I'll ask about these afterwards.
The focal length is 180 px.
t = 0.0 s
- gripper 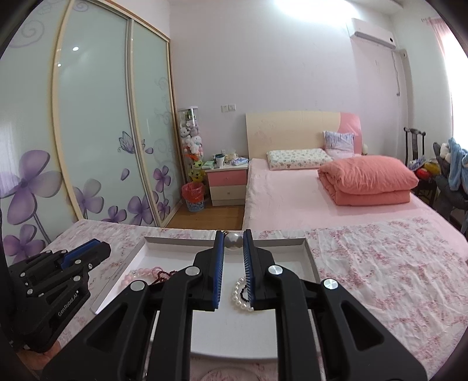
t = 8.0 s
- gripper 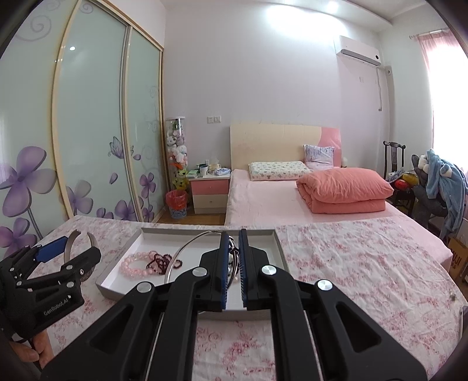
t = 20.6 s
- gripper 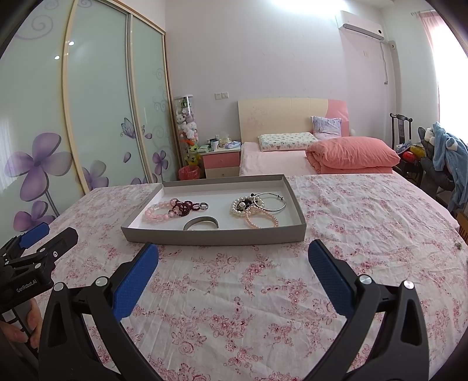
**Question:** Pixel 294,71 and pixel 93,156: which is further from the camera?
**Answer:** pixel 294,71

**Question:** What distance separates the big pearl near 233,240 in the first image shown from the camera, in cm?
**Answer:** 12.1

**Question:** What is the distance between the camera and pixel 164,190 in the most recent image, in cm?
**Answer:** 47.1

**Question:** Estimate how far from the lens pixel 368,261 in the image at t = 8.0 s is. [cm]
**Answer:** 28.2

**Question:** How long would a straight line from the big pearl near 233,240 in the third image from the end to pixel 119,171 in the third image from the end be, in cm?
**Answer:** 141.9

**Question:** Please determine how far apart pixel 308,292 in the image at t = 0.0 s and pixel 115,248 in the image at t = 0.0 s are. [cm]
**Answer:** 44.4

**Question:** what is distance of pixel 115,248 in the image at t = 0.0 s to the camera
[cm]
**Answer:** 35.8

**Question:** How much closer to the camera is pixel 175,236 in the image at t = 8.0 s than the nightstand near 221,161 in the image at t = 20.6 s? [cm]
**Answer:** 169.6

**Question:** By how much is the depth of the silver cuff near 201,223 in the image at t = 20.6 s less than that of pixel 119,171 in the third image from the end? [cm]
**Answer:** 86.6

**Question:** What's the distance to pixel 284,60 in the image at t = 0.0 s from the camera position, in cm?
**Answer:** 170.7

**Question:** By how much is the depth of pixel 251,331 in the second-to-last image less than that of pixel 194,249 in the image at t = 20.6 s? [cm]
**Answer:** 8.6

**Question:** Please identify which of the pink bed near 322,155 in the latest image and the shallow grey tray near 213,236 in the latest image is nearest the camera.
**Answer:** shallow grey tray

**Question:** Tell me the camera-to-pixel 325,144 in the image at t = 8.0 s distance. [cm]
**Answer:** 209.0

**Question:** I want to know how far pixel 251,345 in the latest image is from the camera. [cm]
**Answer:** 13.3

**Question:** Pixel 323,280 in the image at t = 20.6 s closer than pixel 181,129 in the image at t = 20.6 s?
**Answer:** yes

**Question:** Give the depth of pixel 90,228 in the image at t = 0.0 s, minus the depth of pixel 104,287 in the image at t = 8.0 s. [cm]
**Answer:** 24.1

